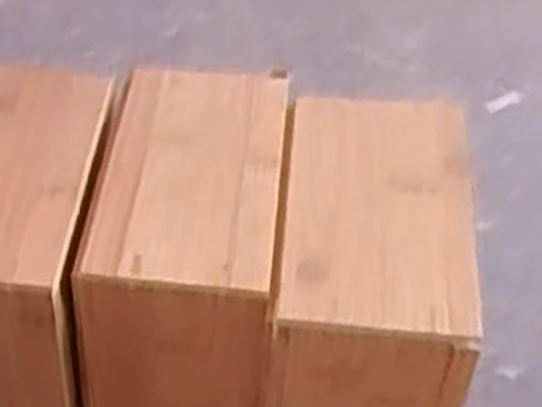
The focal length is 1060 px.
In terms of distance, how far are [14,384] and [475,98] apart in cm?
101.2

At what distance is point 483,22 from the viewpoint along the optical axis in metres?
1.501

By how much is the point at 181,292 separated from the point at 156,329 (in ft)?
0.090

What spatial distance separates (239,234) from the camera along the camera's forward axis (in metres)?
0.444

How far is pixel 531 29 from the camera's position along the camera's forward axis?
1497 millimetres

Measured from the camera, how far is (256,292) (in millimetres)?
424

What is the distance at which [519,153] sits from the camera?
128.8 cm

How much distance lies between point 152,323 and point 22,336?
5.5 centimetres

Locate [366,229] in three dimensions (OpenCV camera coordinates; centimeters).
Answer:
(3.9, 1.1, 45.8)

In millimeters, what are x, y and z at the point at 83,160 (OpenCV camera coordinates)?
(-82, -19, 458)

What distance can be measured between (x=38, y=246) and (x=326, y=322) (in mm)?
119

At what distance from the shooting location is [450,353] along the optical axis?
41.9 centimetres

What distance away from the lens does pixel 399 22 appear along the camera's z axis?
1.497 meters

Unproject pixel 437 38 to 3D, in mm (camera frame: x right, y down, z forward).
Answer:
(212, -215, 1477)

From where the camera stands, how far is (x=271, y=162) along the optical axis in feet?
1.578

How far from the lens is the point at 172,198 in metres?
0.453

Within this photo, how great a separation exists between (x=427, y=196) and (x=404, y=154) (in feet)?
0.084

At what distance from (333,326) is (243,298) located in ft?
0.122
